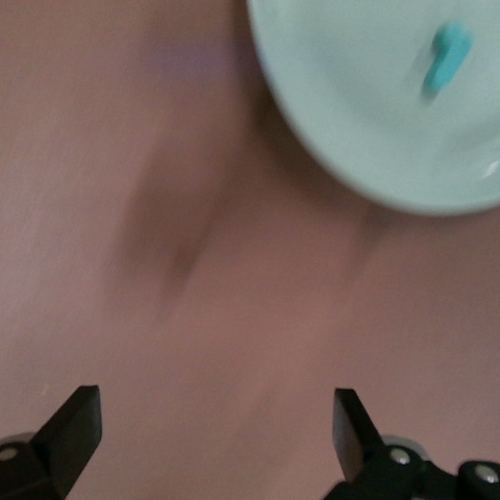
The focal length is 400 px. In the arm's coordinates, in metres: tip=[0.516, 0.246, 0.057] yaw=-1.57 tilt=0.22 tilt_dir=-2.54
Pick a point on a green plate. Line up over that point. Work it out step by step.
Green plate: pixel (345, 63)
Spot straight below the gripper: (211, 326)
Error right in the image ≈ 0.065 m
Error up in the image ≈ 0.133 m
Image right, in the arm's axes = (cos(yaw), sin(yaw)) = (cos(-1.57), sin(-1.57)) = (0.001, -1.000)
Image up, in the arm's axes = (-sin(yaw), cos(yaw)) = (1.000, 0.001)
Move = error right × image right + error up × image up = 0.065 × (0.001, -1.000) + 0.133 × (1.000, 0.001) = (0.133, -0.065) m
New position = tip + move = (0.516, 0.246) + (0.133, -0.065) = (0.649, 0.181) m
Length of the move = √(0.133² + (-0.065)²) = 0.148 m
Lined up to begin with (within 0.02 m)? 0.148 ≥ 0.02, so no
